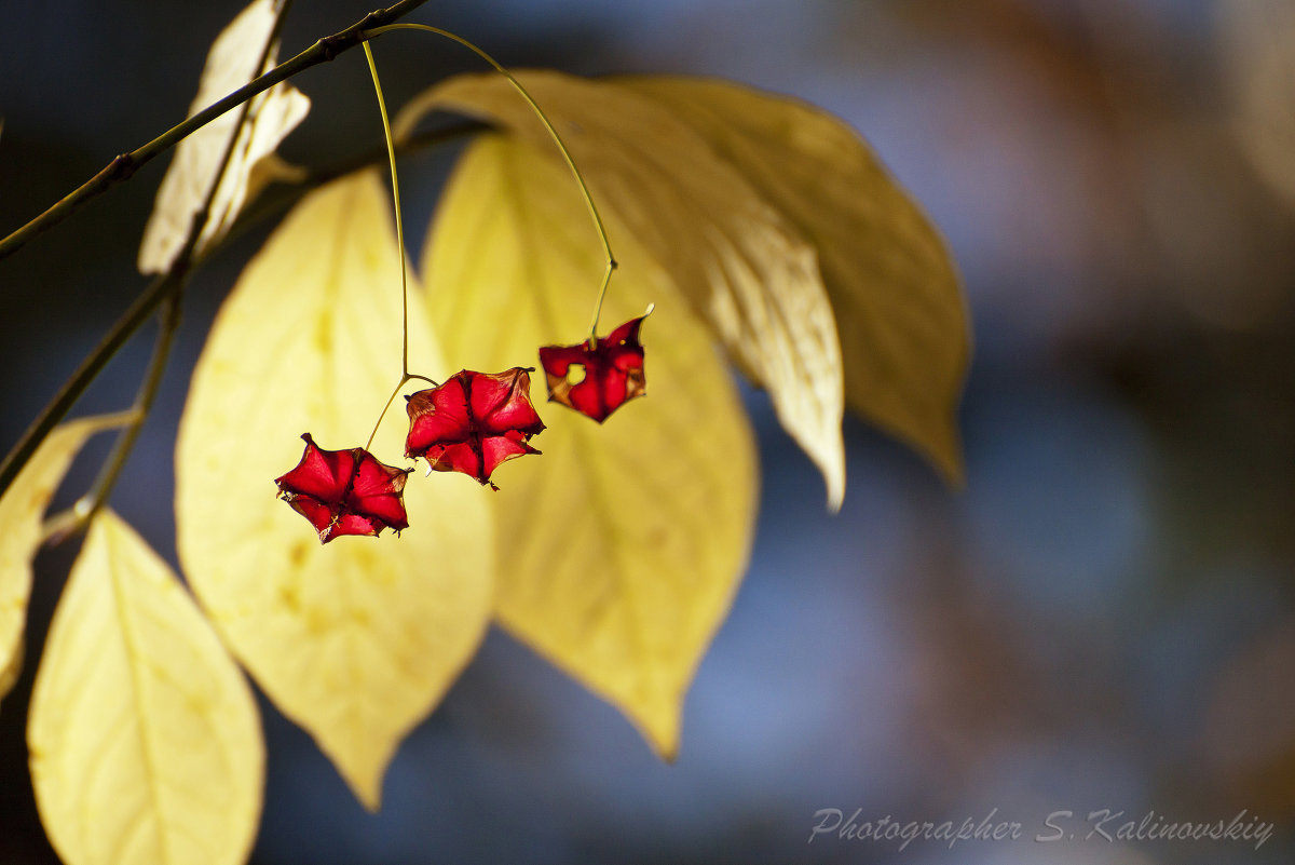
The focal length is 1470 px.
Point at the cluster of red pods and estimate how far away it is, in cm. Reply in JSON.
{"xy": [461, 433], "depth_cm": 15.2}
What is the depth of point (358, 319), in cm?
22.2
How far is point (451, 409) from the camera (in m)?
0.15
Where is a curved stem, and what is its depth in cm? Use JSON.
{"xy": [399, 220], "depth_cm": 15.6}
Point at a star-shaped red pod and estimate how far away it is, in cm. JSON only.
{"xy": [473, 422], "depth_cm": 15.2}
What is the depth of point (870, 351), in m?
0.22
